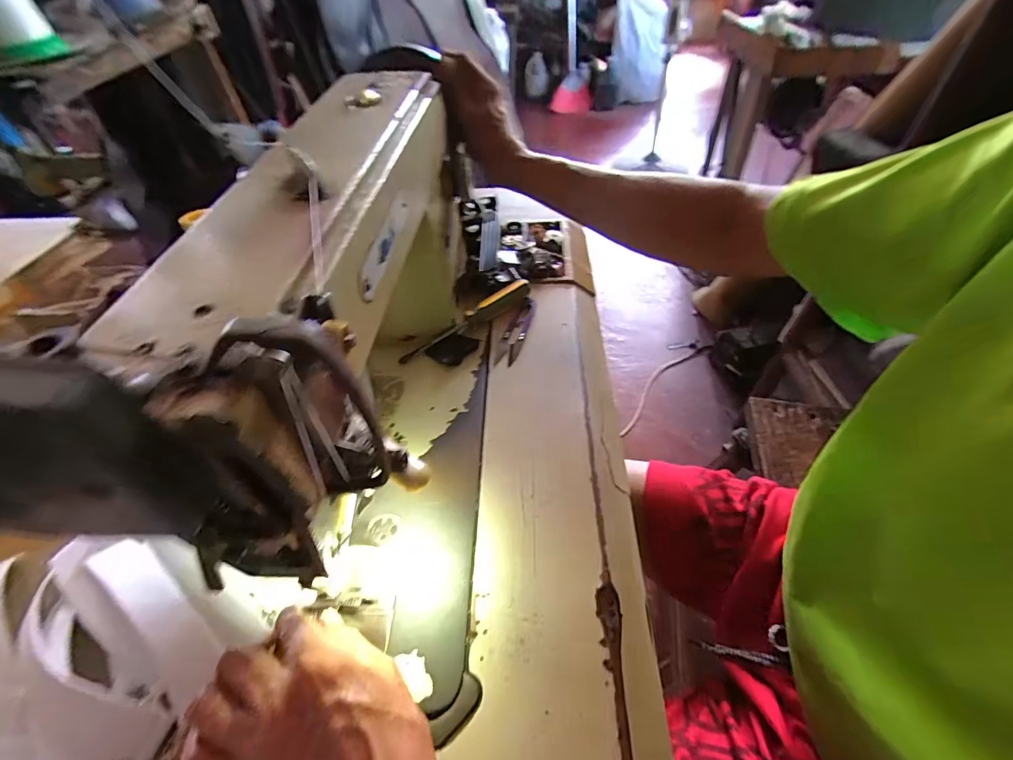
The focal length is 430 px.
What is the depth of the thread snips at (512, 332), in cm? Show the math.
Opposite edges: (533, 299), (507, 366)
Real size parallel to the image plane ≈ 7.7 cm
Apparent size = sqrt((533 - 507)^2 + (366 - 299)^2) = 72 px
Distance from the camera = focal length * real size / apparent size = 430 * 7.7 / 72 = 46.0 cm
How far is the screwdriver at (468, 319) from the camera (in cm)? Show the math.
Opposite edges: (401, 364), (529, 282)
Real size parallel to the image plane ≈ 16.6 cm
Apparent size = sqrt((529 - 401)^2 + (364 - 282)^2) = 152 px
Distance from the camera = focal length * real size / apparent size = 430 * 16.6 / 152 = 47.0 cm
